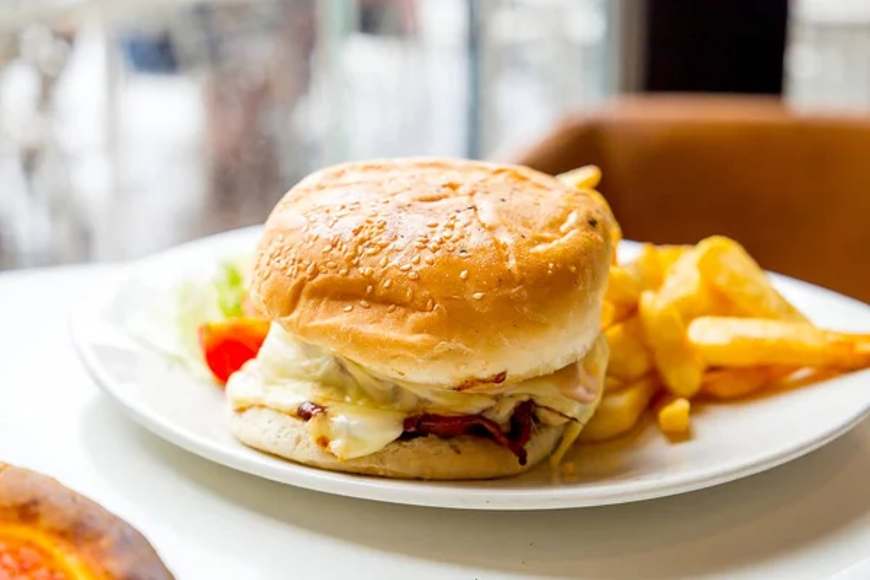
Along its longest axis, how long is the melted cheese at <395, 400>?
My estimate is 10.6 centimeters.
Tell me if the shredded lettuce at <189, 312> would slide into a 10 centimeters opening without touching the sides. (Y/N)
Y.
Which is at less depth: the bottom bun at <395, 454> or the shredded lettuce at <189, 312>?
The bottom bun, it seems.
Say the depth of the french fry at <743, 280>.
Roughly 51.6 centimeters from the viewpoint.
